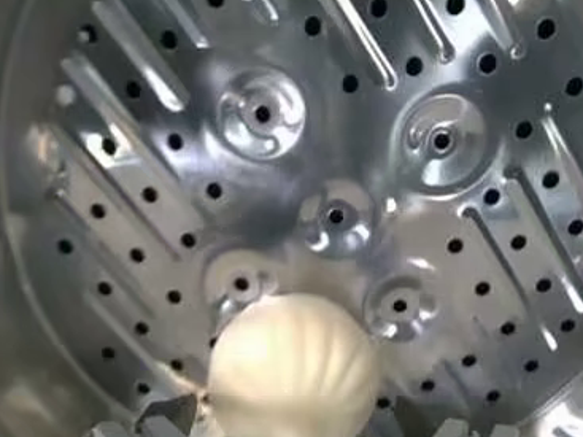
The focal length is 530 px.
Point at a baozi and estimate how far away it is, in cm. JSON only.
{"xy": [293, 378], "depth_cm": 23.3}
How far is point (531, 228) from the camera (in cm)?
22.3
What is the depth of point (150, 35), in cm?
19.9
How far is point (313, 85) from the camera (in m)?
0.205
